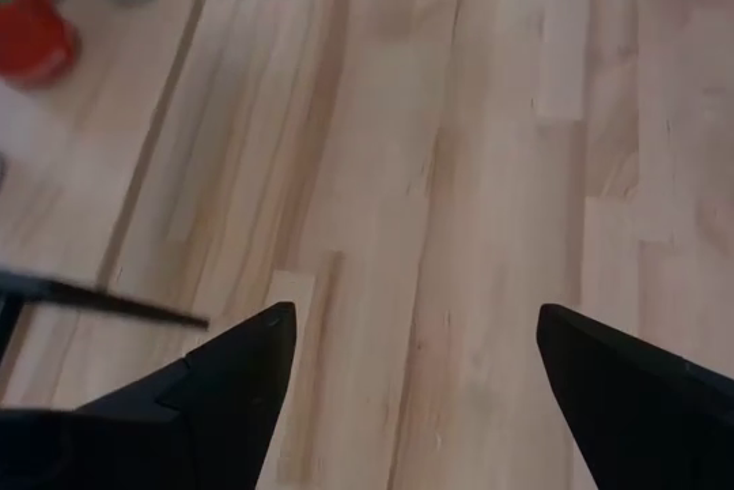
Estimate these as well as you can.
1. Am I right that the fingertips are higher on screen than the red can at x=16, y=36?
No.
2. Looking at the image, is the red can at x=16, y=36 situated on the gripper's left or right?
Confirmed: left.
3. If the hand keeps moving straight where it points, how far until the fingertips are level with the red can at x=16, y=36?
The red can at x=16, y=36 is 21.6 cm ahead.
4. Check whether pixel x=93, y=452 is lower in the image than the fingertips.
Yes.
